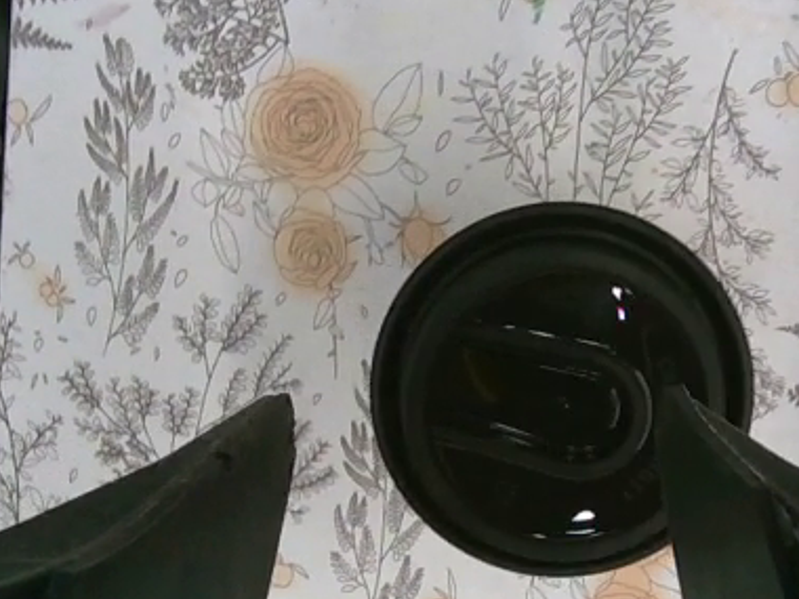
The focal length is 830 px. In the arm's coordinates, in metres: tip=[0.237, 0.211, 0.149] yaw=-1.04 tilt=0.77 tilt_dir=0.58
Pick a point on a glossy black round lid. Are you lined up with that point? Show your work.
Glossy black round lid: pixel (530, 345)
Spot straight below the gripper: (484, 380)
Gap right in the image ≈ 0.009 m
Gap up in the image ≈ 0.007 m
Image right, in the arm's axes = (cos(yaw), sin(yaw)) = (cos(-1.04), sin(-1.04)) = (0.506, -0.862)
Image up, in the arm's axes = (-sin(yaw), cos(yaw)) = (0.862, 0.506)
Move = gap right * image right + gap up * image up = 0.009 * (0.506, -0.862) + 0.007 * (0.862, 0.506) = (0.011, -0.004) m
New position = tip + move = (0.237, 0.211) + (0.011, -0.004) = (0.248, 0.207) m
Length of the move = sqrt(0.011^2 + (-0.004)^2) = 0.012 m
Lined up (within 0.02 m)? 0.012 < 0.02, so yes
